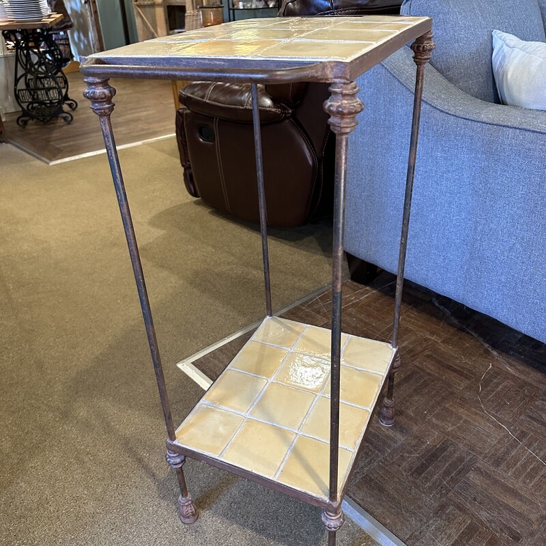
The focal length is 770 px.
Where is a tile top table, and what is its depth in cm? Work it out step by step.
Position in the image: (271, 48)
Edge pixels: (89, 61), (430, 29)
Size in the image = sqrt((430 - 89)^2 + (61 - 29)^2) = 342 px
Real size: about 46.9 cm
Distance = focal length * real size / size in the image = 770 * 46.9 / 342 = 105.6 cm
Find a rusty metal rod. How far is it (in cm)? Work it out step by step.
Position in the image: (337, 306)
Edge pixels: (334, 502), (340, 134)
Size in the image = sqrt((340 - 334)^2 + (502 - 134)^2) = 368 px
Real size: about 48.7 cm
Distance = focal length * real size / size in the image = 770 * 48.7 / 368 = 101.9 cm
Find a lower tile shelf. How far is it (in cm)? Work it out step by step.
Position in the image: (287, 407)
Edge pixels: (181, 450), (394, 355)
Size in the image = sqrt((394 - 181)^2 + (450 - 355)^2) = 233 px
Real size: about 42.5 cm
Distance = focal length * real size / size in the image = 770 * 42.5 / 233 = 140.5 cm
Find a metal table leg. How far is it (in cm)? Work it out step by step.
Position in the image: (104, 114)
Edge pixels: (97, 80), (189, 520)
Size in the image = sqrt((189 - 97)^2 + (520 - 80)^2) = 450 px
Real size: about 66.8 cm
Distance = focal length * real size / size in the image = 770 * 66.8 / 450 = 114.3 cm
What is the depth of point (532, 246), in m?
1.569
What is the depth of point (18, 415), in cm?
168.5
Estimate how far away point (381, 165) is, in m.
1.837
